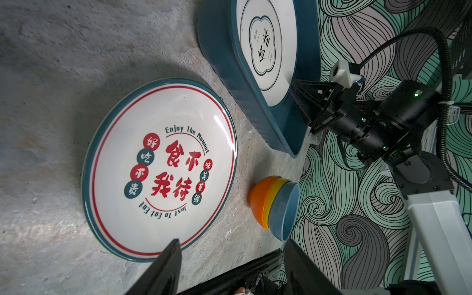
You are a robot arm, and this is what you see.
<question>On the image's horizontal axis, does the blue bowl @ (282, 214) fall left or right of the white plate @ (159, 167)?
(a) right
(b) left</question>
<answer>a</answer>
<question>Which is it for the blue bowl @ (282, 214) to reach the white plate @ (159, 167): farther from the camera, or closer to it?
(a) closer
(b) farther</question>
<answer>a</answer>
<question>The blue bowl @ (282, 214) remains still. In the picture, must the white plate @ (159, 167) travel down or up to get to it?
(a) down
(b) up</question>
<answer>a</answer>
